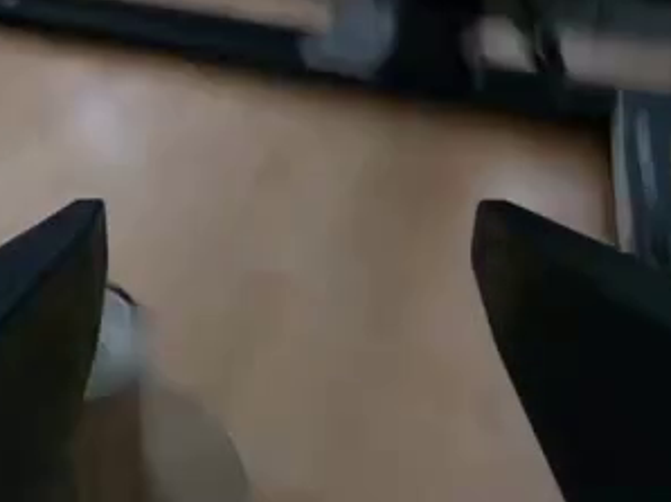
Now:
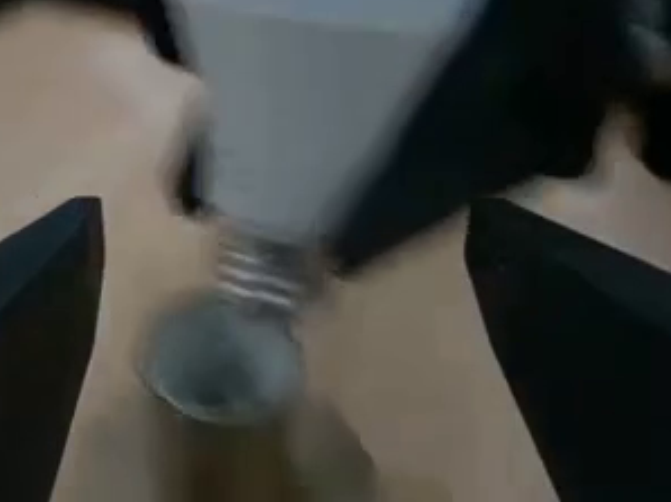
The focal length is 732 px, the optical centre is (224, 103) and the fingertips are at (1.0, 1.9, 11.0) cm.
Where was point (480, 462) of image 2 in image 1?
[358, 469]
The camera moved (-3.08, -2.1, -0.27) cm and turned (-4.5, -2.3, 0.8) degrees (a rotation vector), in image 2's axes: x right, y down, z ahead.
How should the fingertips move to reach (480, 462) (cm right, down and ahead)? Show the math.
Match in image 1: (358, 469)
Lens distortion: small
Without the rotation = (358, 469) rotated by (4.5, 2.3, -0.8) degrees = (388, 400)
Parallax in x = 388 - 480 = -92 px
Pixels from centre = 388 - 224 = 164 px
Depth = (focal length * move right - pixels from centre * move ahead) / parallax = (732 * (-3.08) - 164 * (-0.27)) / (-92) = (-2254.56 - (-44.28)) / (-92) = -2210.28 / (-92) = 24.0 cm
Right of the camera: about 8.5 cm
Down from the camera: about 11.9 cm
Offset = (right, down, depth) - fingertips = (8.5, 11.9, 24.0) - (1.0, 1.9, 11.0) = (7.5, 10.0, 13.0) cm
Between the fingers? no
